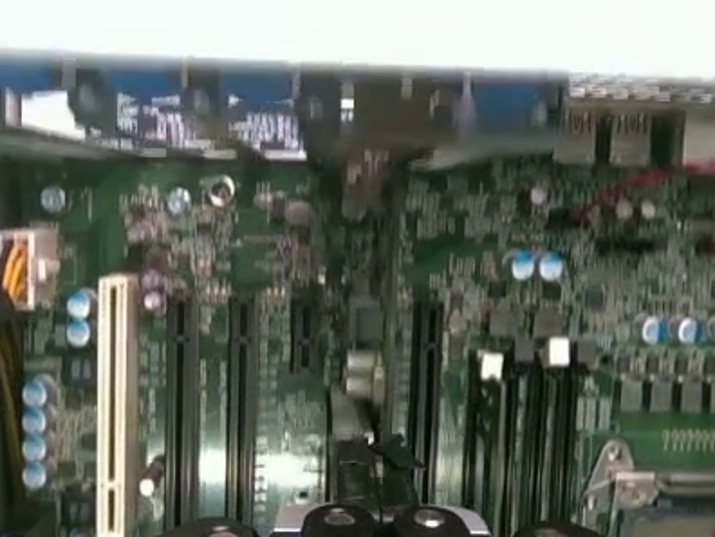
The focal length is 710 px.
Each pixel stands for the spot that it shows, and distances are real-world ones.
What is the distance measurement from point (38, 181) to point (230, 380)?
3.62 inches

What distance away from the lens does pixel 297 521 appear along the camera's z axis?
0.11 m

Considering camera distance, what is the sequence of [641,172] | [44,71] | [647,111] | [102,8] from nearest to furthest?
1. [102,8]
2. [44,71]
3. [647,111]
4. [641,172]

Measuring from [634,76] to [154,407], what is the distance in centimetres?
19.6

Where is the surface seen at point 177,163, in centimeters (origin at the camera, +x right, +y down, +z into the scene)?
(-6.0, -3.5, 23.3)

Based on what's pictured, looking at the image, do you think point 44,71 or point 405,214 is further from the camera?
point 405,214

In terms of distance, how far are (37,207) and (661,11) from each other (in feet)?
0.67

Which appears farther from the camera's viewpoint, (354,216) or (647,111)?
(354,216)

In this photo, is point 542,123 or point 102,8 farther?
point 542,123

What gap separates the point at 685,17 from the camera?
0.09 meters

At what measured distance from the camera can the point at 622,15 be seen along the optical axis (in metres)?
0.09

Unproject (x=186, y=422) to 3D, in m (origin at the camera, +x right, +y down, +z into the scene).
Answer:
(-0.058, 0.052, 0.240)

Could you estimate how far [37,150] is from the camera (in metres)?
0.20

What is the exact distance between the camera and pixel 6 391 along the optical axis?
9.04 inches

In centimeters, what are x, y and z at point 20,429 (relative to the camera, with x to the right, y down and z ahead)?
(-11.3, 5.4, 23.6)

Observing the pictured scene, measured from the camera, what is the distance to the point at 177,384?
0.785 feet

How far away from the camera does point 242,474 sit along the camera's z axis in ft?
0.80

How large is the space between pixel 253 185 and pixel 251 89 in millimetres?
118

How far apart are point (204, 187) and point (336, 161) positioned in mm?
45

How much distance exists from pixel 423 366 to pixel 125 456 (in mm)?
102

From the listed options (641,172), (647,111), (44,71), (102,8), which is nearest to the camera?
(102,8)

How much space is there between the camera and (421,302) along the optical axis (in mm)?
239

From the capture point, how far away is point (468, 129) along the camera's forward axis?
12.9 centimetres
